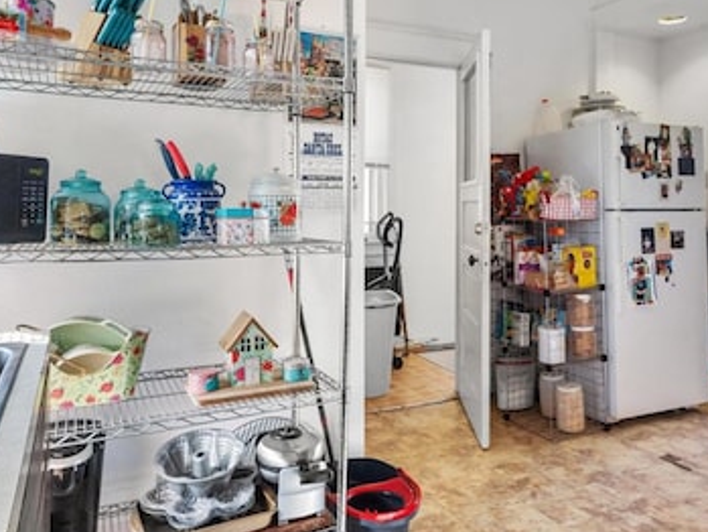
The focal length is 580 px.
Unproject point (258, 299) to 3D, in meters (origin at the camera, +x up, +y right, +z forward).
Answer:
(-0.10, -0.33, 2.05)

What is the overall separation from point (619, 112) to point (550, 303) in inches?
48.0

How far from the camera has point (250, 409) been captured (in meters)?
1.89

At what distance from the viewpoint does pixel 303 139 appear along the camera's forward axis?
2.03 meters

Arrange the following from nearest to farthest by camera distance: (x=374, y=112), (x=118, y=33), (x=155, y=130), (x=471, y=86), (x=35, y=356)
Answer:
1. (x=35, y=356)
2. (x=118, y=33)
3. (x=155, y=130)
4. (x=471, y=86)
5. (x=374, y=112)

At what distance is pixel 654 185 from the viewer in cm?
318

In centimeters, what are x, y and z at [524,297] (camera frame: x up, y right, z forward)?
(-18, 105, 357)

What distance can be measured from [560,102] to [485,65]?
4.32ft

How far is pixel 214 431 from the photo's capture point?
196 cm

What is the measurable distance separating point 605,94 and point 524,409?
2.01m

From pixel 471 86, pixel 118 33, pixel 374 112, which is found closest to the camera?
pixel 118 33

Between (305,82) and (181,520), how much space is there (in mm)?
1267

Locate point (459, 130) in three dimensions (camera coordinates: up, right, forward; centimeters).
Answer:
(84, 65, 346)

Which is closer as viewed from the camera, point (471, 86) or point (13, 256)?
point (13, 256)

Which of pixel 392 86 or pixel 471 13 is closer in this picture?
pixel 471 13

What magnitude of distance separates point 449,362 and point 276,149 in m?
3.07

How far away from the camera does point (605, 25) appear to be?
3737 mm

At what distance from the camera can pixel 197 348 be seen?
1993 mm

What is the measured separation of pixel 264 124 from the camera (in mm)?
1992

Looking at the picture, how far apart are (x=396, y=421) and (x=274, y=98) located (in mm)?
2169

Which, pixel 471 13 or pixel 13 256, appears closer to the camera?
pixel 13 256

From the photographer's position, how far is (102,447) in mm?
1739

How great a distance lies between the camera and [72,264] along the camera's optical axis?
1.82m
